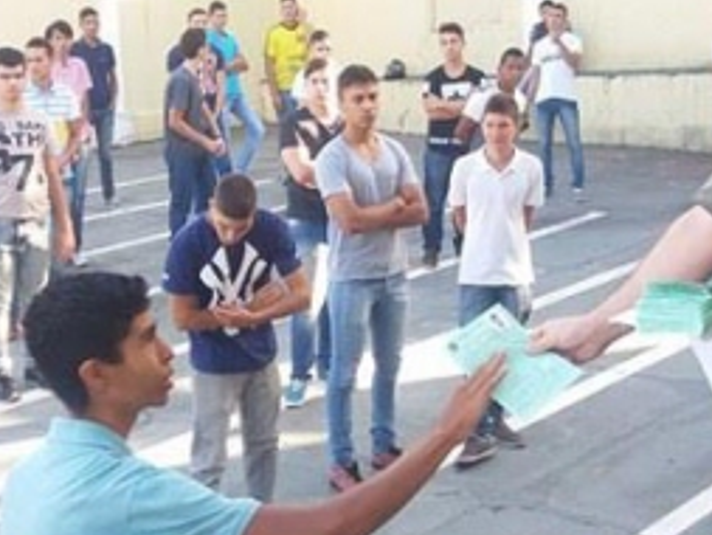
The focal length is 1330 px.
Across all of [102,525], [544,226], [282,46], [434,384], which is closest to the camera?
[102,525]

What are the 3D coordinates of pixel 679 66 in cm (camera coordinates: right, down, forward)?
(394, -245, 1632)

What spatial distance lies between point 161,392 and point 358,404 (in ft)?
16.3

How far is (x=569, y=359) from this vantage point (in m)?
2.60

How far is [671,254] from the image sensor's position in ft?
9.29

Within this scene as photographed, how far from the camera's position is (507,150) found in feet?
21.3

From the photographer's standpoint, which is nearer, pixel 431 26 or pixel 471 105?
pixel 471 105

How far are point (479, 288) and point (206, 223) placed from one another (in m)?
1.70

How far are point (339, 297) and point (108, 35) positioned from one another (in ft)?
43.4

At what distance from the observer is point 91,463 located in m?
2.25

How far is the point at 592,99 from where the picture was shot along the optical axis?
55.5 feet

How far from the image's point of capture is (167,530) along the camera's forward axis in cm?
217

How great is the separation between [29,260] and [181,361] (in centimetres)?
118

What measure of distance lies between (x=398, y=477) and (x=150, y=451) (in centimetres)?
447

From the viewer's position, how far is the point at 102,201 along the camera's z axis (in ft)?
45.9

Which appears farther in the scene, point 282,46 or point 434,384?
point 282,46

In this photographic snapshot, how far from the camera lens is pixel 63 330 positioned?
2347 millimetres

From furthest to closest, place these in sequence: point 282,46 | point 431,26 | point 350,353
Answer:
point 431,26 → point 282,46 → point 350,353

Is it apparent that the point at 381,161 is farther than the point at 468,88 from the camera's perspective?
No

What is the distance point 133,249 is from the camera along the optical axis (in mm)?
11539

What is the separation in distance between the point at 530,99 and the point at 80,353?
10.5 m

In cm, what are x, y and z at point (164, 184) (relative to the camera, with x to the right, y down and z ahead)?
(-220, -95, 1511)

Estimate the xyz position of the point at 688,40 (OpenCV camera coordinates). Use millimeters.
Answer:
(4007, -2741, 16196)
